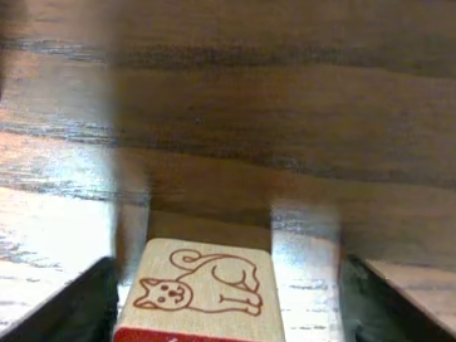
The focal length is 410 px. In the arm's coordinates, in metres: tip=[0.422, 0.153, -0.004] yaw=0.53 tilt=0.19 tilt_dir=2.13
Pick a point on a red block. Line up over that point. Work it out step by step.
Red block: pixel (204, 293)
Going straight down, the gripper lands at: (220, 279)
Gap right in the image: about -0.003 m
Gap up in the image: about 0.009 m (as if seen from straight overhead; perspective puts the point's pixel below the landing spot)
Image right, in the arm's axes = (cos(yaw), sin(yaw)) = (cos(0.53), sin(0.53)) = (0.863, 0.506)
Image up, in the arm's axes = (-sin(yaw), cos(yaw)) = (-0.506, 0.863)
Move = gap right * image right + gap up * image up = -0.003 * (0.863, 0.506) + 0.009 * (-0.506, 0.863) = (-0.007, 0.006) m
Goal = tip + move = (0.422, 0.153) + (-0.007, 0.006) = (0.415, 0.159) m
Length of the move = sqrt((-0.007)^2 + 0.006^2) = 0.009 m
Lined up already (within 0.02 m)? 0.009 < 0.02, so yes
